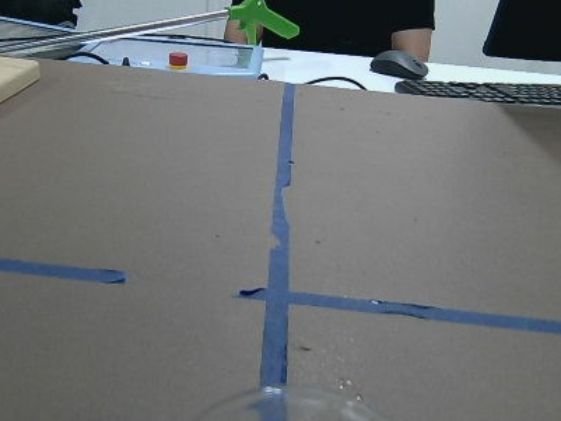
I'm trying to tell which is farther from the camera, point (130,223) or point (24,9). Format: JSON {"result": "point (24,9)"}
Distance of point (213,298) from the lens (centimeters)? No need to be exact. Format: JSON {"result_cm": 30}
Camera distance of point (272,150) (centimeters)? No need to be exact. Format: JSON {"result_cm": 48}
